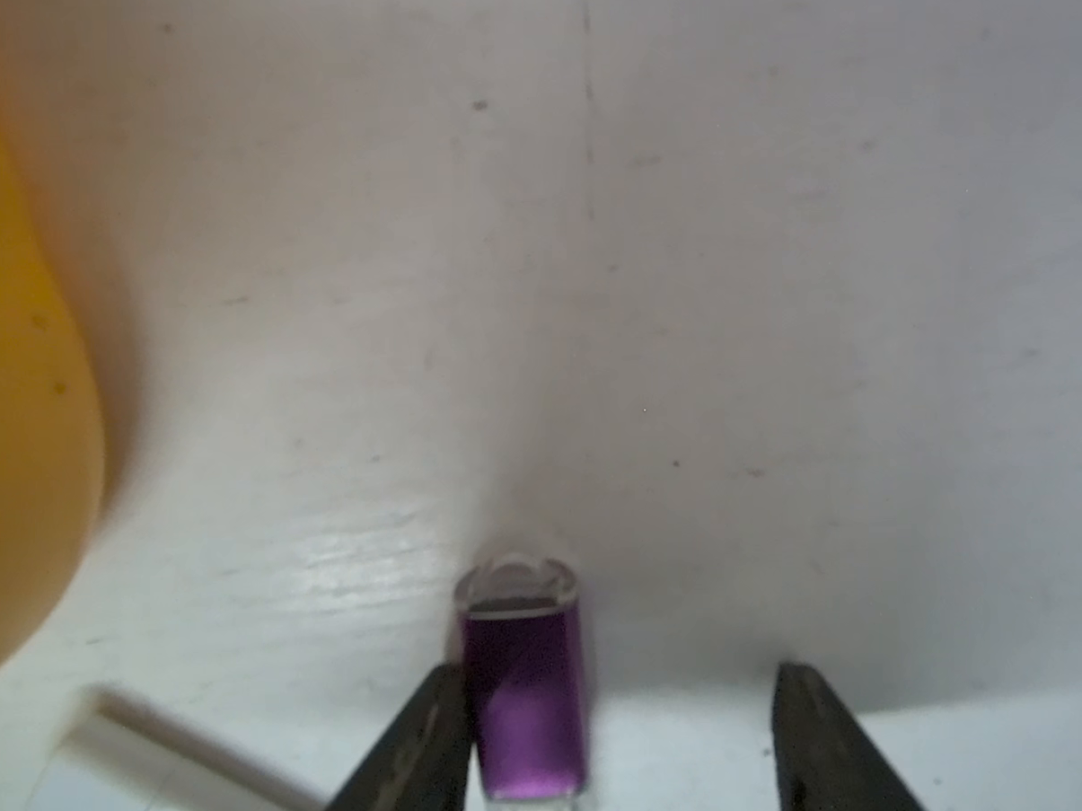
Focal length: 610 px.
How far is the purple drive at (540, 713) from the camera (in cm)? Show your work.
Real size ≈ 1.6 cm
Edges: (474, 717), (584, 711)
Apparent size = √((584 - 474)² + (717 - 711)²) = 110 px
Depth = focal length × real size / apparent size = 610 × 1.6 / 110 = 8.9 cm
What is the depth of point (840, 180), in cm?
7.4
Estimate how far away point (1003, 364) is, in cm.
8.0
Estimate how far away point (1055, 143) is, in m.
0.07
